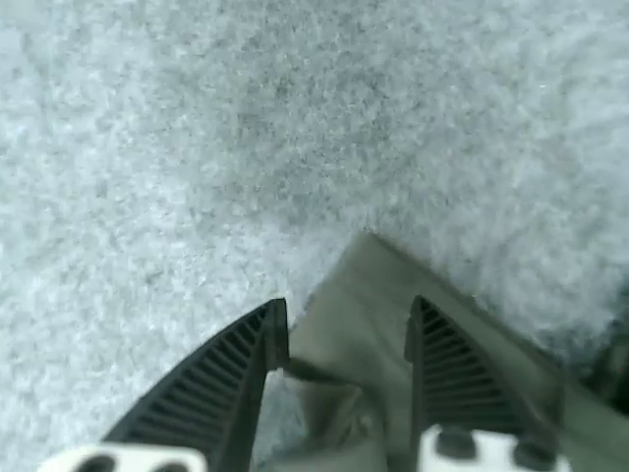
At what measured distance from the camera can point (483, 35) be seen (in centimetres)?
13.6

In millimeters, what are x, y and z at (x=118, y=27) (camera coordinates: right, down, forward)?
(-62, -67, 142)

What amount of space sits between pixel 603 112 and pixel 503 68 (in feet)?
0.112

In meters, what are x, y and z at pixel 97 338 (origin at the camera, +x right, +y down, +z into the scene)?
(-0.080, 0.037, 0.165)

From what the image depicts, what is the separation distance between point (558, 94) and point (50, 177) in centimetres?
16.8

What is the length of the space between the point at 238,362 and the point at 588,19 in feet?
0.462

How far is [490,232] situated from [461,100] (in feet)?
0.143

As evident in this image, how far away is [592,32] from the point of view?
133 millimetres

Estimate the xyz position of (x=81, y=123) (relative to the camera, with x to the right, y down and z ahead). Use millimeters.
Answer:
(-77, -38, 149)

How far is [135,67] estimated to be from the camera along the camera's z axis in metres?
0.144

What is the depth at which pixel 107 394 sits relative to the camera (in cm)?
16.9

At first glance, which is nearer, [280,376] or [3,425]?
[280,376]

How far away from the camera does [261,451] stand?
0.550 ft

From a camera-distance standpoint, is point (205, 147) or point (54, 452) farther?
point (54, 452)

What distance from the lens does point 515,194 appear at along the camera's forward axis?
5.67 inches

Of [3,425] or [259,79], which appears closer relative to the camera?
[259,79]

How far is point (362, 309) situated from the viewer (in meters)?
0.145

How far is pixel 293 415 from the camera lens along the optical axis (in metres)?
0.159

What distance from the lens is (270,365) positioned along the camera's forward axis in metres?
0.121

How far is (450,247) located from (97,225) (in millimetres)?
122

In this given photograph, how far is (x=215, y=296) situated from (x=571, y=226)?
0.400 ft
